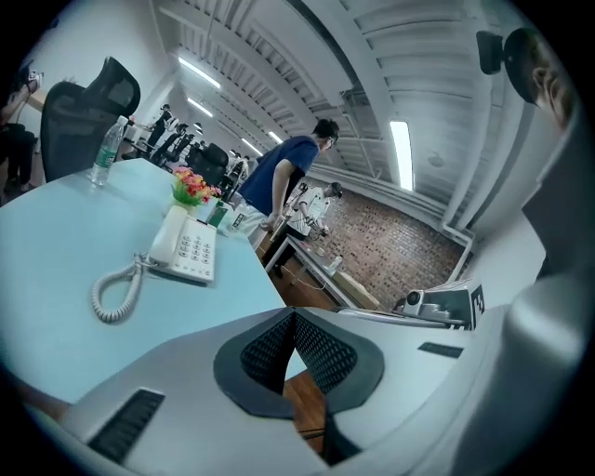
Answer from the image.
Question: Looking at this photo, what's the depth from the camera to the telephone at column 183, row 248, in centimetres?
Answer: 28.7 centimetres

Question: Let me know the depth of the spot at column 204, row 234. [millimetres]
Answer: 372 millimetres

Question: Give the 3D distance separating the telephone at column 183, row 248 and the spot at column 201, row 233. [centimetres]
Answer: 8.5 centimetres

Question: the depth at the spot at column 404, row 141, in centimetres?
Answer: 112.5 centimetres

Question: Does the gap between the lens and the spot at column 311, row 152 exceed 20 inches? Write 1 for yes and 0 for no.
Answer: 1

